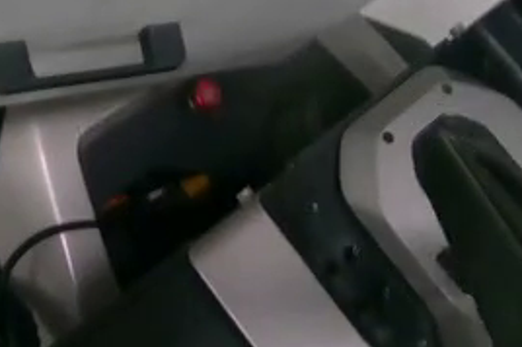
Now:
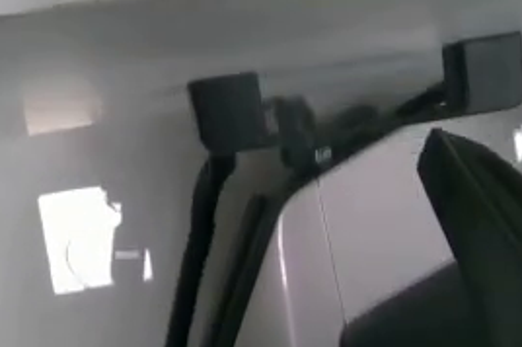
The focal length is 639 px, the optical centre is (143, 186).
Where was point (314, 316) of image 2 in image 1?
[60, 129]
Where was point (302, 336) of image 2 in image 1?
[52, 145]
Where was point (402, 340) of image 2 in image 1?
[128, 145]
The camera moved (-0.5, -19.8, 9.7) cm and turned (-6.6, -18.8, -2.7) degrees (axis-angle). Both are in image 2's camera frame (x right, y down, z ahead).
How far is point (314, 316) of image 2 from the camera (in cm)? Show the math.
Same point in image 1: (60, 129)
Lens distortion: small
Without the rotation = (60, 129) rotated by (6.6, 18.8, 2.7) degrees = (277, 53)
Shift in y = 53 - 316 = -263 px
Pixels from centre = 53 - 186 = -133 px
Depth = (focal length * move down - pixels from centre * move ahead) / shift = (639 * (-19.8) - (-133) * 9.7) / (-263) = (-12652.2 - (-1290.1)) / (-263) = -11362.1 / (-263) = 43.2 cm
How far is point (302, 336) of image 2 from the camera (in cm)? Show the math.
Same point in image 1: (52, 145)
Lens distortion: small
Without the rotation = (52, 145) rotated by (6.6, 18.8, 2.7) degrees = (268, 70)
Shift in y = 70 - 336 = -266 px
Pixels from centre = 70 - 186 = -116 px
Depth = (focal length * move down - pixels from centre * move ahead) / shift = (639 * (-19.8) - (-116) * 9.7) / (-266) = (-12652.2 - (-1125.2)) / (-266) = -11527 / (-266) = 43.3 cm
